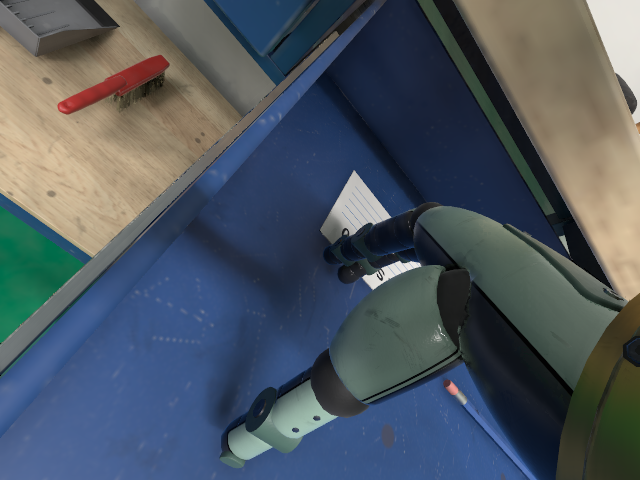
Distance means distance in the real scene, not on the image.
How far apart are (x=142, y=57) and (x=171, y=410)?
2.857ft

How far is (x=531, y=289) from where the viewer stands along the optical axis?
0.061 metres

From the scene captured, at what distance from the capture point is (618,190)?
0.173m

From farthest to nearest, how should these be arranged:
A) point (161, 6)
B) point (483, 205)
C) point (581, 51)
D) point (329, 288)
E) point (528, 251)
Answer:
point (161, 6)
point (483, 205)
point (329, 288)
point (581, 51)
point (528, 251)

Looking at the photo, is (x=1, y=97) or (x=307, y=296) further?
(x=1, y=97)

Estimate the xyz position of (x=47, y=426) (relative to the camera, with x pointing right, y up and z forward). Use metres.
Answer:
(-0.080, -0.054, 0.098)

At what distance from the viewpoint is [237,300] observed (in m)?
0.155

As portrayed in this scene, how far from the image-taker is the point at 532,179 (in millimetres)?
856

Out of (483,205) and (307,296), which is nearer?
(307,296)

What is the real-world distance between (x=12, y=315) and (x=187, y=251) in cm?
75.4

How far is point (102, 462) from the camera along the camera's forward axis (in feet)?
0.339

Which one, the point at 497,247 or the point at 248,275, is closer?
the point at 497,247

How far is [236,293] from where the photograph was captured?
0.155 metres

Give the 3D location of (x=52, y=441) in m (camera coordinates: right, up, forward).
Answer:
(-0.078, -0.059, 0.097)

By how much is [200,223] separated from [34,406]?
0.085 meters

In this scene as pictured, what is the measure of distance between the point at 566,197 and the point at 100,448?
0.777ft

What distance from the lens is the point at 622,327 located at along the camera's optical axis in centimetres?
4.4

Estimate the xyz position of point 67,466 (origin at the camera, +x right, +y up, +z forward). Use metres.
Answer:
(-0.074, -0.066, 0.098)

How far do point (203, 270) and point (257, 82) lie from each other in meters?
0.889

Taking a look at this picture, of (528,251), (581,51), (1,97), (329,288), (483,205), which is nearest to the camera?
(528,251)

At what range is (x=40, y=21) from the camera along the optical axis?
0.625 metres

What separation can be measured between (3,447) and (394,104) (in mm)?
302

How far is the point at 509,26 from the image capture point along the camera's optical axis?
141 millimetres
